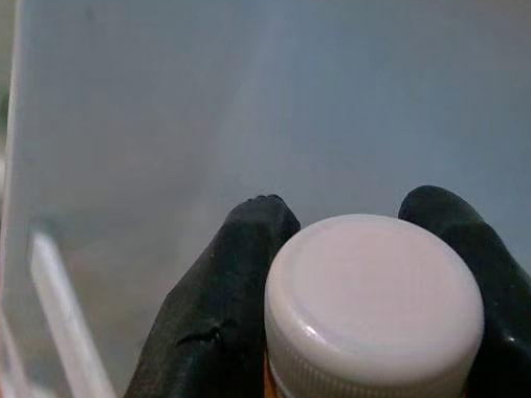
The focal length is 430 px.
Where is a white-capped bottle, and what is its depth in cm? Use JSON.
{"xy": [372, 318], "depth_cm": 5.5}
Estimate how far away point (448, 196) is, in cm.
8.9
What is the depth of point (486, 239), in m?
0.072
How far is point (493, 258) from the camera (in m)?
0.067
